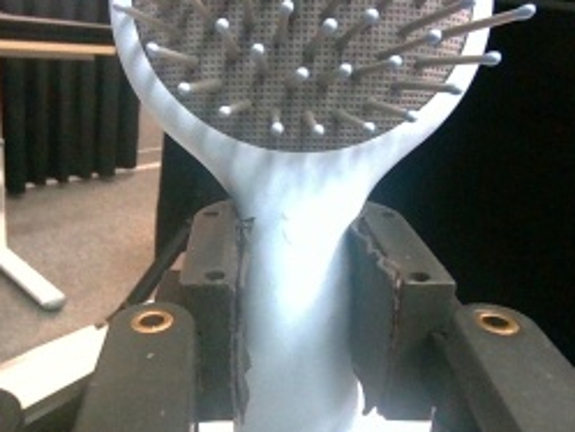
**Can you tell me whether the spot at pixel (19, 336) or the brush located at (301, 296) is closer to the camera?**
brush located at (301, 296)

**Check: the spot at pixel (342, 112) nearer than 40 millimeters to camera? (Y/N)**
N

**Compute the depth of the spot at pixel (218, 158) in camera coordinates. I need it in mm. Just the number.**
89

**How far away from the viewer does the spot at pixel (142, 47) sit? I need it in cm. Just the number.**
8.7

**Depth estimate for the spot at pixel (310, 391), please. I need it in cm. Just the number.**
9.3

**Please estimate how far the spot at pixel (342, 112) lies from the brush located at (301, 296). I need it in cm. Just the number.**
3.3

